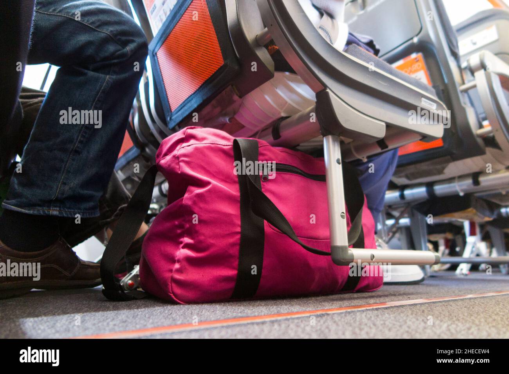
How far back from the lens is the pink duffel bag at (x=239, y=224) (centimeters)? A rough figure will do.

Somewhere near 66 centimeters.

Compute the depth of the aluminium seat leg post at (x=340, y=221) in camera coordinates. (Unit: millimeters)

I'd estimate 664 millimeters.

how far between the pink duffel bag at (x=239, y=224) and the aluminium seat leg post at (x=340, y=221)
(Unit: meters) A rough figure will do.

I'd say 0.18 meters.

